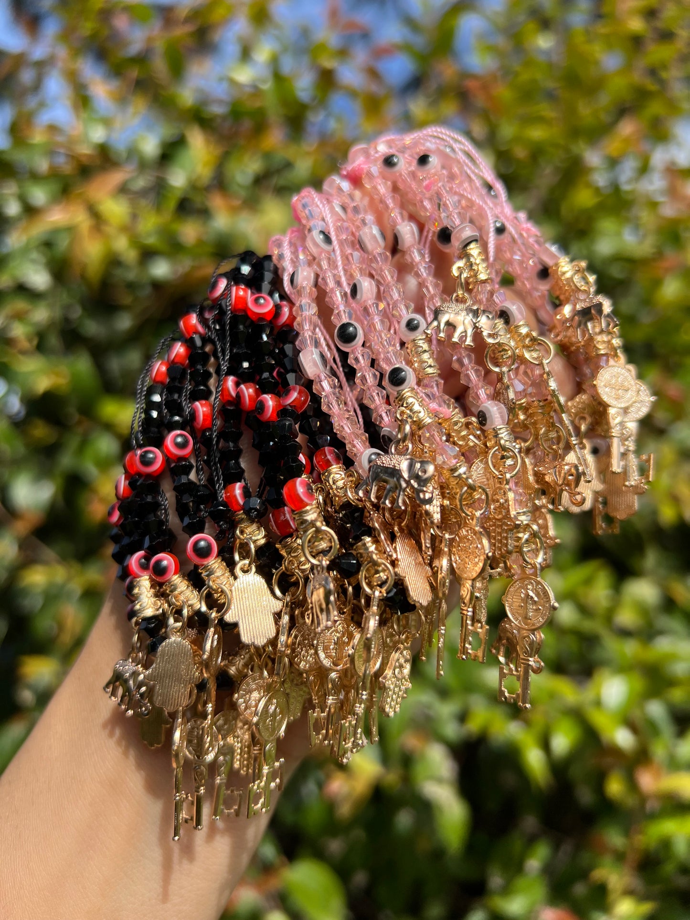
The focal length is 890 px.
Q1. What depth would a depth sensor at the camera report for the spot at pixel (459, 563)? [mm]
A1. 186

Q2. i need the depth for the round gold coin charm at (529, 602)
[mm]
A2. 183

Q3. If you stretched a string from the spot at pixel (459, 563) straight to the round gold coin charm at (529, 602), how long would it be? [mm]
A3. 16

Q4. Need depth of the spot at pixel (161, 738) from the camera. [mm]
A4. 191

